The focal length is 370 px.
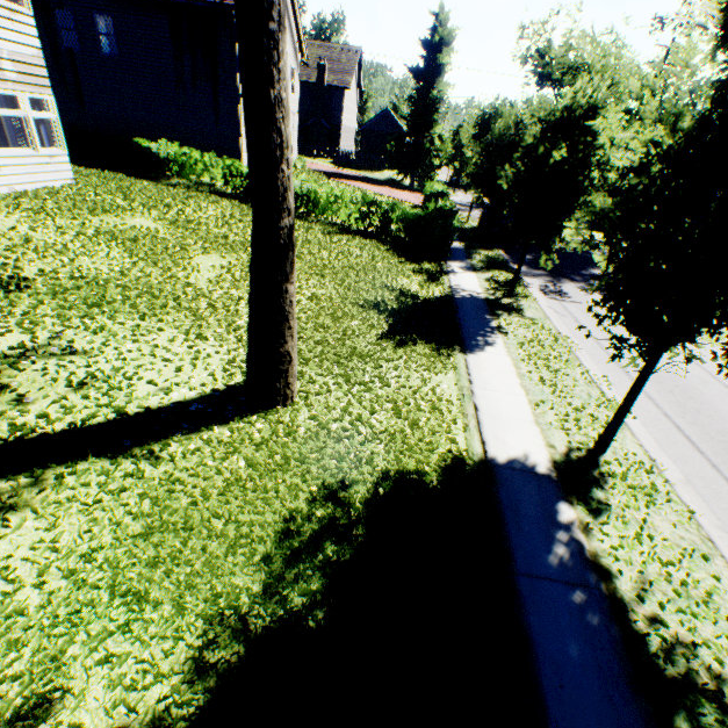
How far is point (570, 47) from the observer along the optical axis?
37.9 meters

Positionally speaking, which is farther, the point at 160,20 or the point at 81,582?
the point at 160,20

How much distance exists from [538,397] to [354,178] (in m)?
32.8

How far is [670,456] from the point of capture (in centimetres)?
695

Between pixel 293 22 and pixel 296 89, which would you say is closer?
pixel 293 22

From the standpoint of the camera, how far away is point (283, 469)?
506cm

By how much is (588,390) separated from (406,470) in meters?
5.39

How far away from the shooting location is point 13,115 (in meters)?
10.8

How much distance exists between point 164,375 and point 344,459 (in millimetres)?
3226

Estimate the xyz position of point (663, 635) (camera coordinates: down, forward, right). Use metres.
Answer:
(2.96, 4.03, 3.27)

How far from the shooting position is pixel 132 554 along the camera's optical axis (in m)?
3.71

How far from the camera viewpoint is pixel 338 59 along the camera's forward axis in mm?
42097

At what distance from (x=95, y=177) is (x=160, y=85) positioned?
26.6 feet

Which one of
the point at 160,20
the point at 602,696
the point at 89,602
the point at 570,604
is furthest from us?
the point at 160,20

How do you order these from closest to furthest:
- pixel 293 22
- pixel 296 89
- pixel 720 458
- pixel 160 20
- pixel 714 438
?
pixel 720 458 → pixel 714 438 → pixel 160 20 → pixel 293 22 → pixel 296 89

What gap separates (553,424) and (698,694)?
4.13m

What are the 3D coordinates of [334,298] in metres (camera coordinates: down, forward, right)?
(-1.80, 10.27, -0.79)

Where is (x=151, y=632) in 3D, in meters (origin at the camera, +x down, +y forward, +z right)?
(2.34, 3.25, -1.85)

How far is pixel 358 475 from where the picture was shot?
17.1 ft

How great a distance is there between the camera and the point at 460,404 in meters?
7.37

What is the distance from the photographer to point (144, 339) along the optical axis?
6633mm

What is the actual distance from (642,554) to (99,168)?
21.8 metres

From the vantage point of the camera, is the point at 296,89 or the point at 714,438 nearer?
the point at 714,438
